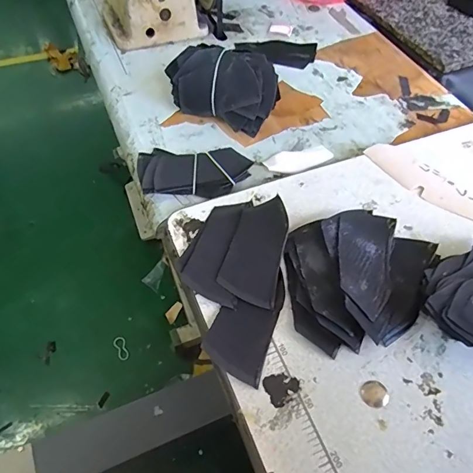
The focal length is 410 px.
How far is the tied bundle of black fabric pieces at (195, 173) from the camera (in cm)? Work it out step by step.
Opposite edges: (137, 174), (248, 173)
Real size ~ 14.4 cm
Size in the image = sqrt((248 - 137)**2 + (174 - 173)**2) = 111 px
Depth = focal length * real size / size in the image = 410 * 14.4 / 111 = 53.2 cm
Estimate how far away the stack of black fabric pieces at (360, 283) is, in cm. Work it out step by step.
Opposite edges: (284, 251), (436, 251)
Real size ~ 15.6 cm
Size in the image = 436 - 284 = 152 px
Depth = focal length * real size / size in the image = 410 * 15.6 / 152 = 42.1 cm
